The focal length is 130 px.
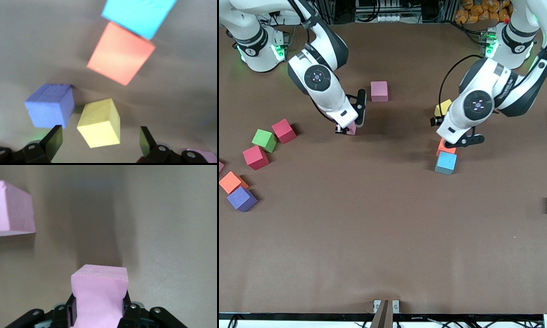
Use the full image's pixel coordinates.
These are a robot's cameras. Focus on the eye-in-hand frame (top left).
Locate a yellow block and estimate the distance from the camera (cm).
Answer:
(100, 123), 21.8 cm

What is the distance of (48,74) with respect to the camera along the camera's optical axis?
9.90 inches

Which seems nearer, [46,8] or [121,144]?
[46,8]

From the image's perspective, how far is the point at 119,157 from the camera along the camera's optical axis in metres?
0.368

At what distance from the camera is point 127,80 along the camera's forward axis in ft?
0.582

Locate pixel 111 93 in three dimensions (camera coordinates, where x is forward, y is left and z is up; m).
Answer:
(0.263, -0.003, -0.022)

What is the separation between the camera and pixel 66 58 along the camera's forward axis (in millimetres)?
231

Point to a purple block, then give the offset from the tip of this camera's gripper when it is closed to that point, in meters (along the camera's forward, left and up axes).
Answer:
(51, 105), offset (0.047, 0.083, 0.026)

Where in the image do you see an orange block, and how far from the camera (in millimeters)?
(120,52), 159 millimeters

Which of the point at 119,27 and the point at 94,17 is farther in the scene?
the point at 94,17

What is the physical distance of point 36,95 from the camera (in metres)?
0.226

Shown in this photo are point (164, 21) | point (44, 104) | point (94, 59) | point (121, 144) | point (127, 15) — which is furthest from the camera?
point (121, 144)

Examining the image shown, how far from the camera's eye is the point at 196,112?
0.267 metres

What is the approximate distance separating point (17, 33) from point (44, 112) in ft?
0.459

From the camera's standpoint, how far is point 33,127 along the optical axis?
33.6cm

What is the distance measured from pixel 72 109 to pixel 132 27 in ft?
0.646

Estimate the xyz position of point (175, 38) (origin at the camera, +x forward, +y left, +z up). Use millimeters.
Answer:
(200, -102, 68)

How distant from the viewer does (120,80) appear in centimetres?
17.8

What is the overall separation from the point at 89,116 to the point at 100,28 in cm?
15.2

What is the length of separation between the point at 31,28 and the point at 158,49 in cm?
20.8
